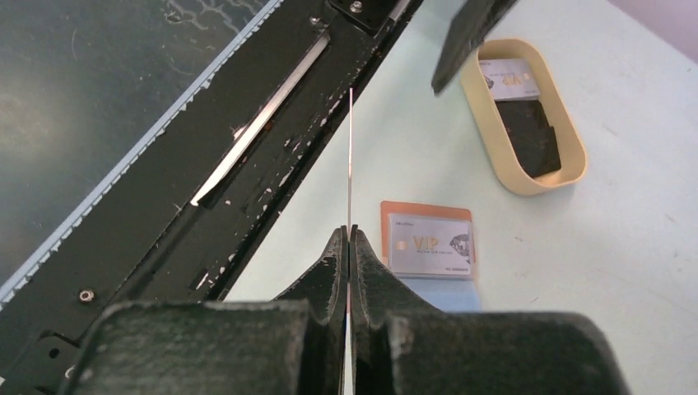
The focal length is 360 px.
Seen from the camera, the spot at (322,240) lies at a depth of 340 millimeters.
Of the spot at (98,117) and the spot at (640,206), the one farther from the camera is the spot at (640,206).
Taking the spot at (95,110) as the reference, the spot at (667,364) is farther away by 89 millimeters.
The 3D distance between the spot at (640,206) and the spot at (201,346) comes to 589 millimeters.
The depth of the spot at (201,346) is 31 millimeters.
